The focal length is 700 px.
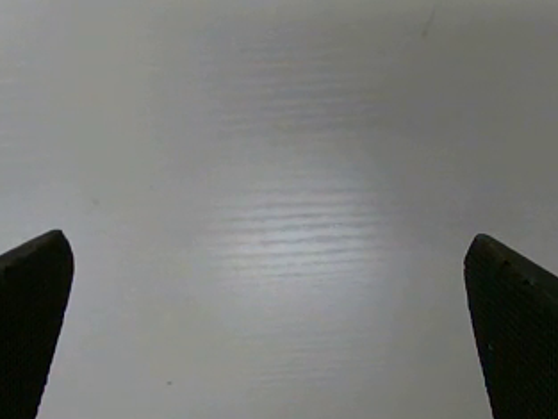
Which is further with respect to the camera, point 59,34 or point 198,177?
point 198,177

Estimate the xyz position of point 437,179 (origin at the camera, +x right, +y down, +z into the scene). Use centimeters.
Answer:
(7.0, -1.4, 30.7)

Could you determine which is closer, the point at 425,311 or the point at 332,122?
the point at 332,122

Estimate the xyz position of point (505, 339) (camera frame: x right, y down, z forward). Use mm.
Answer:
(39, 22, 120)

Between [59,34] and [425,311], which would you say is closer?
[59,34]

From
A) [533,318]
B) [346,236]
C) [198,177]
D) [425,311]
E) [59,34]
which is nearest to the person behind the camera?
[533,318]

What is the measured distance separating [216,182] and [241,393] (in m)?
0.10

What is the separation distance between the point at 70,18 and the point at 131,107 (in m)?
0.04

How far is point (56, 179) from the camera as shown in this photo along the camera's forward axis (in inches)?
10.99

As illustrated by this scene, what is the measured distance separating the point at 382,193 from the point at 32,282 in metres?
0.20

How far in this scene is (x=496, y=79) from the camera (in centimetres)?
29.5

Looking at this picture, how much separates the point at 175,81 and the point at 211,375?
135 mm

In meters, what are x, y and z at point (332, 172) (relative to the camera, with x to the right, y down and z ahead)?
(0.023, -0.016, 0.298)

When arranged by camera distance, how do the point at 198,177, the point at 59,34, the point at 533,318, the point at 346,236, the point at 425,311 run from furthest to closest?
the point at 425,311
the point at 346,236
the point at 198,177
the point at 59,34
the point at 533,318

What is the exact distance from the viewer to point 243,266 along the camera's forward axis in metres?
0.31

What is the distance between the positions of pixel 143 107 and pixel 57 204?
0.172 ft

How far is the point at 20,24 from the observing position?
10.08 inches

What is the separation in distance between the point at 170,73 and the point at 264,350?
133mm

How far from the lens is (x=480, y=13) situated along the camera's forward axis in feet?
0.93

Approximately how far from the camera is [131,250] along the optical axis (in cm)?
29.5

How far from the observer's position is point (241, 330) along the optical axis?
0.32 m

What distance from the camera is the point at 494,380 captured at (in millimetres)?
127

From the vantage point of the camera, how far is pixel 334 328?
1.068 ft
